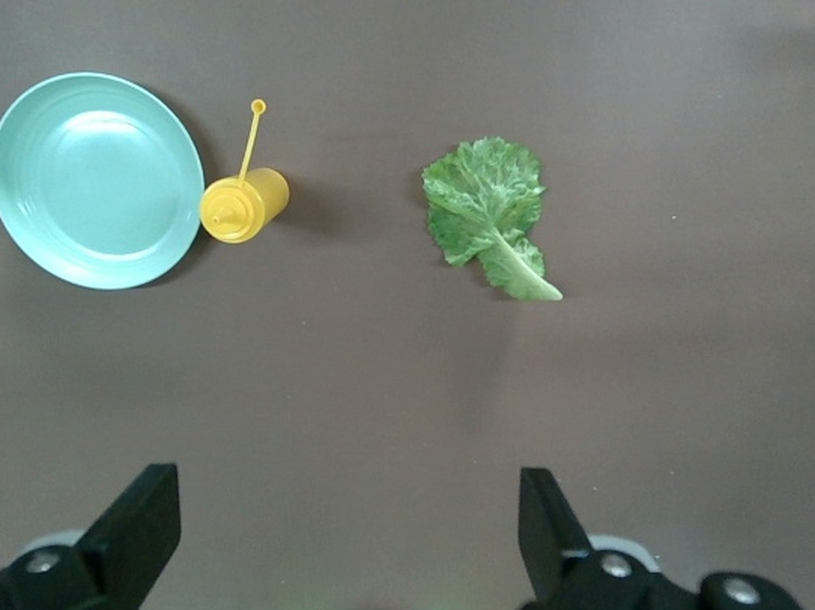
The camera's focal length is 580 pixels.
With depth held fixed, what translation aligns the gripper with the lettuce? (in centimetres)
Right: 9.8 cm; up: 9.1 cm.
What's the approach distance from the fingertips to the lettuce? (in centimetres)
39.4 cm.
